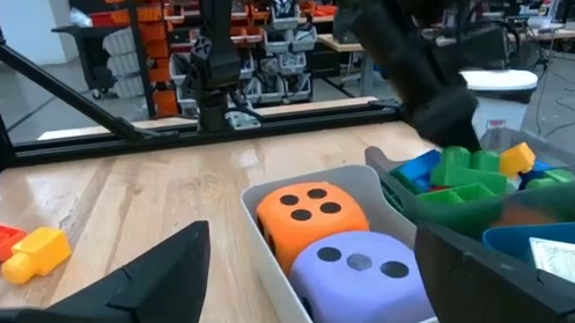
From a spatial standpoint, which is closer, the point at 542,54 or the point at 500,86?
the point at 500,86

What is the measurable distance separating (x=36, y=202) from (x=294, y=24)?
6.275 feet

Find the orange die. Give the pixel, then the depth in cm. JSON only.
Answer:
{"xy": [312, 224], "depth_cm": 29.0}

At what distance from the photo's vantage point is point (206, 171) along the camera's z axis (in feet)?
1.883

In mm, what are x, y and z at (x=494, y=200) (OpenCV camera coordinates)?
(176, 34, 319)

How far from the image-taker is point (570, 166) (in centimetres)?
38.0

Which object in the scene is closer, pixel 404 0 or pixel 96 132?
pixel 404 0

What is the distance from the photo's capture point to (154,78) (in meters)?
2.634

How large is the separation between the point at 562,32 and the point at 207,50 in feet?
8.655

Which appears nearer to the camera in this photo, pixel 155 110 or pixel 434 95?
pixel 434 95

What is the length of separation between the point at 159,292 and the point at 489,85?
7.233 ft

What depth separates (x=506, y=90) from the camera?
1945 mm

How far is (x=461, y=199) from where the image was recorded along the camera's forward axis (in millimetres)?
338

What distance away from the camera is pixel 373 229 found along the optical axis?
37.0 centimetres

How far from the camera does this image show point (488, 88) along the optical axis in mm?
1937

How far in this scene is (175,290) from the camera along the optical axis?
0.076 m

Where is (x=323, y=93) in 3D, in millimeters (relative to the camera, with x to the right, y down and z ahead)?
(338, -645, 3579)

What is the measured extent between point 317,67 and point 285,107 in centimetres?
289.6
